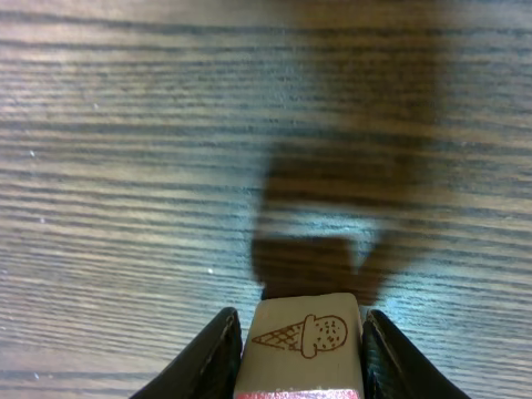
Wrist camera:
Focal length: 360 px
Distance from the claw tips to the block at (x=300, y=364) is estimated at 1.4 cm.
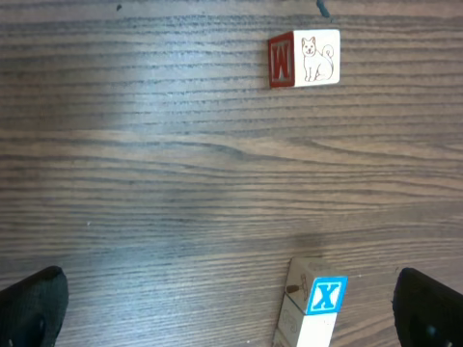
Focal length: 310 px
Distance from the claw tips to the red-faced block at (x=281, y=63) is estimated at 13.7 cm.
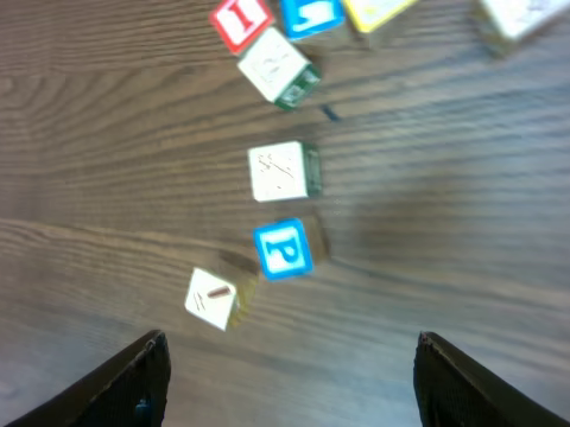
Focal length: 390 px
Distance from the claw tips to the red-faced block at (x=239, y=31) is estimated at 18.3 cm.
